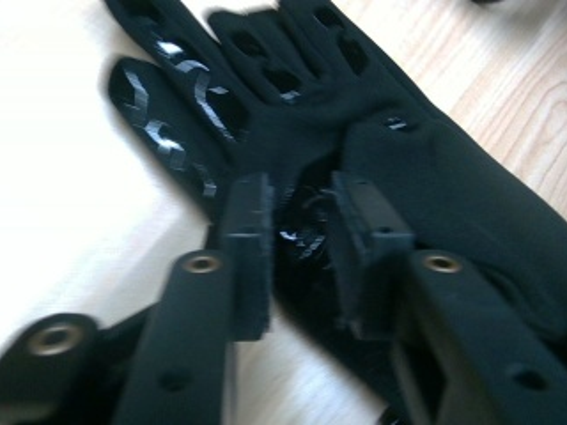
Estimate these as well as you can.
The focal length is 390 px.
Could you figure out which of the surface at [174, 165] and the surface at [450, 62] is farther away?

the surface at [450, 62]

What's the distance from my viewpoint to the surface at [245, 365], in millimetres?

around 111 mm

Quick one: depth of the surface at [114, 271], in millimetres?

around 111 mm

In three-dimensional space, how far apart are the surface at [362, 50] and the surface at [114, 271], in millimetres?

around 110 mm

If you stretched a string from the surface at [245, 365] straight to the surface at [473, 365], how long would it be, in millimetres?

around 74 mm

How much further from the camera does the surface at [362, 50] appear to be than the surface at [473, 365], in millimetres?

around 83 mm

